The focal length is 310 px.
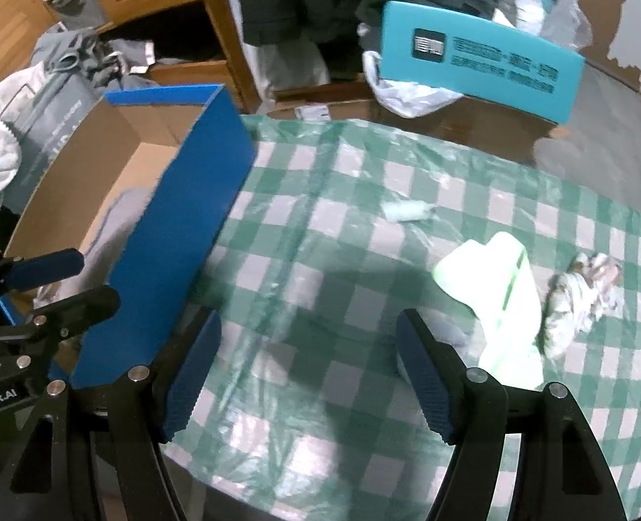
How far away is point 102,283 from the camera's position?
246 mm

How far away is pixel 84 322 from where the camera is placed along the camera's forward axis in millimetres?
111

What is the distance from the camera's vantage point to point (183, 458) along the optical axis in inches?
8.61

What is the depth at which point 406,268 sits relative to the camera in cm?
27.0

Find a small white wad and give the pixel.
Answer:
(407, 211)

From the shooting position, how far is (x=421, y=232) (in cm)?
27.9

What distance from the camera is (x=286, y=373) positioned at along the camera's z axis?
0.788ft

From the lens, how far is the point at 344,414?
23.1cm

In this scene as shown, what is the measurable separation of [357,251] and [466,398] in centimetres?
21.0

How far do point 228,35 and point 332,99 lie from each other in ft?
1.081

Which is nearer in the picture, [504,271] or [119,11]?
[504,271]

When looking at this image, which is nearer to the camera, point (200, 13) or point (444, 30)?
point (444, 30)

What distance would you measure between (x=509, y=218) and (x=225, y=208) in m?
0.299

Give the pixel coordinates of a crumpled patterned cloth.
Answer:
(577, 302)

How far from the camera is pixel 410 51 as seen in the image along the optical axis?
0.370 meters

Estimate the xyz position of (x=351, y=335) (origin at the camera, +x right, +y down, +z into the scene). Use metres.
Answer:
(0.026, 0.064, 0.253)

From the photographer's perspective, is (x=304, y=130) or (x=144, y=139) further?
(x=144, y=139)

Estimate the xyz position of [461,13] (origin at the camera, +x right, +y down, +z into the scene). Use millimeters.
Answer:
(209, -346, 295)

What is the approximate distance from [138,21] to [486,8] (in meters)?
1.047
